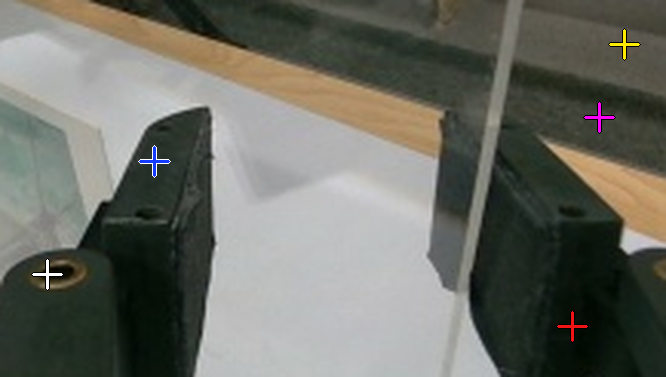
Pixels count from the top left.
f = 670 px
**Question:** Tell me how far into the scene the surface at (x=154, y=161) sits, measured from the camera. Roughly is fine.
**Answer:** 9 centimeters.

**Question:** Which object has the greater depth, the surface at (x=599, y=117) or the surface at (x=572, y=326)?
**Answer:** The surface at (x=599, y=117).

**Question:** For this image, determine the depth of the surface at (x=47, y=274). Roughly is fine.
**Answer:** 7 centimeters.

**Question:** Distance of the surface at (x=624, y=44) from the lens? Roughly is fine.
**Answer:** 144 centimeters.

